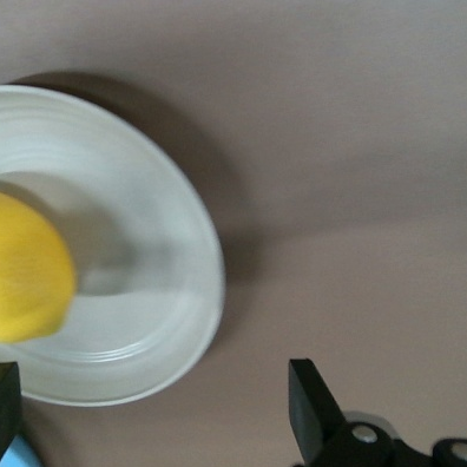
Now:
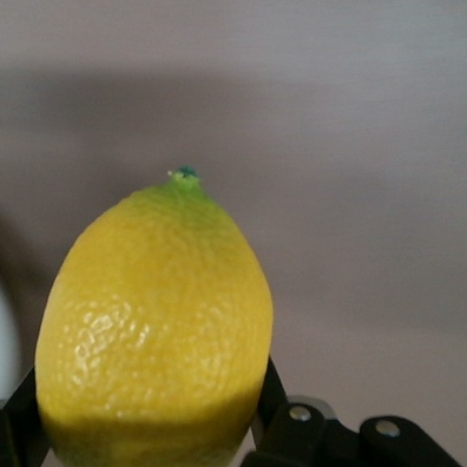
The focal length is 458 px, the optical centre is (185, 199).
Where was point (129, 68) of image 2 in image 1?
out of view
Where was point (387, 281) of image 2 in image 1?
out of view
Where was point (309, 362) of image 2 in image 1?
out of view
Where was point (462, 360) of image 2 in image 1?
out of view
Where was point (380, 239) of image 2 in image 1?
out of view
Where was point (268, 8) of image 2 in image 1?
out of view
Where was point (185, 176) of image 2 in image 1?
moved
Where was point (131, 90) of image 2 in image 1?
out of view
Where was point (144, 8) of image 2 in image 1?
out of view
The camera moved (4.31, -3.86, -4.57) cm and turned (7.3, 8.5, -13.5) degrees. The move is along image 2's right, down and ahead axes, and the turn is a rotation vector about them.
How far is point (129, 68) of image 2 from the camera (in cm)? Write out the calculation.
Same point in image 1: out of view, so can't triangulate
Estimated depth ≈ 23.7 cm
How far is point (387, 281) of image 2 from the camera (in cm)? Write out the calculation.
Same point in image 1: out of view, so can't triangulate
Estimated depth ≈ 25.2 cm
